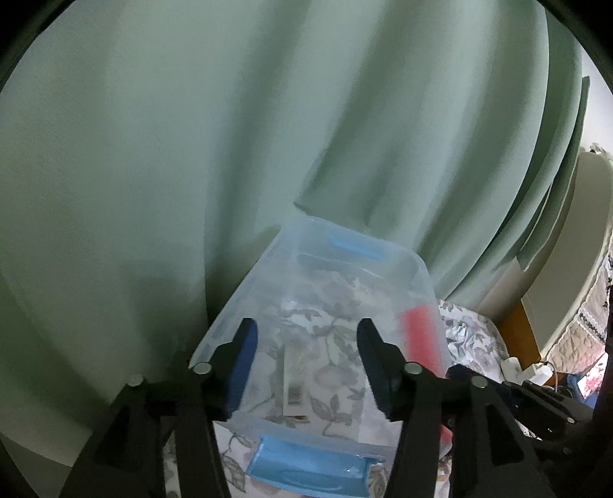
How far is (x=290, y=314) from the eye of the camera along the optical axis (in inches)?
16.14

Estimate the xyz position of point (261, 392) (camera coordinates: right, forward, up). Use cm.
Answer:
(-5.9, 27.9, -17.5)

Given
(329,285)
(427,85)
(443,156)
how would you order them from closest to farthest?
(427,85)
(443,156)
(329,285)

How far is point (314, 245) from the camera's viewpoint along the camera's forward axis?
373 millimetres

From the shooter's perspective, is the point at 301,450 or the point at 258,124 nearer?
the point at 301,450

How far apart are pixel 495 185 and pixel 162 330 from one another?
0.66 meters

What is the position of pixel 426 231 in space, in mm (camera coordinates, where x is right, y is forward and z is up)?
(254, 444, 66)

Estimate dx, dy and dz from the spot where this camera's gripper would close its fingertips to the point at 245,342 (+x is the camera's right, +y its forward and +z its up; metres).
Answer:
(-0.026, -0.035, 0.001)

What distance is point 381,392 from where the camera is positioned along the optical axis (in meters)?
0.07

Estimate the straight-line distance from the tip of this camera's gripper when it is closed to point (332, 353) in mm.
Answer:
258

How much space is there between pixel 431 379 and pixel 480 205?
0.41 metres

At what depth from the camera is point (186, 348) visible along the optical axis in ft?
1.50

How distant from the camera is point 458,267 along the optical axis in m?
0.43

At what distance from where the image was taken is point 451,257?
42.1 centimetres

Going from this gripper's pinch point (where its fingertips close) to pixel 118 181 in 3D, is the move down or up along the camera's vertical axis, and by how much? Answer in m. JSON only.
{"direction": "up", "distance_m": 0.122}

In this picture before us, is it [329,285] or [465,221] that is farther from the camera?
[329,285]

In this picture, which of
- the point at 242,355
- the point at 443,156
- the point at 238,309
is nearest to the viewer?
the point at 242,355

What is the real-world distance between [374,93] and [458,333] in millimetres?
438

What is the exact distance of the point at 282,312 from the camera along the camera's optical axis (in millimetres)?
409

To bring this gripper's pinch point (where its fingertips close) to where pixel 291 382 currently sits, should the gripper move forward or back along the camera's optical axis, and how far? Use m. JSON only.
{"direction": "forward", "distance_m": 0.168}

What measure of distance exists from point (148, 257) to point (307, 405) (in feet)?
0.97

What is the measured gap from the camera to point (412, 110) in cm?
28.1

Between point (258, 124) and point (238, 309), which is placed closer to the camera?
point (238, 309)

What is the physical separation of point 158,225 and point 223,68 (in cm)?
22.6

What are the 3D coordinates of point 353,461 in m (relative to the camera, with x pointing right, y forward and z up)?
(0.035, 0.125, -0.146)

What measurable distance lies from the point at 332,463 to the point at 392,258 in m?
0.30

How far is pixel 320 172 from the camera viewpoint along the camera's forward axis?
0.42 metres
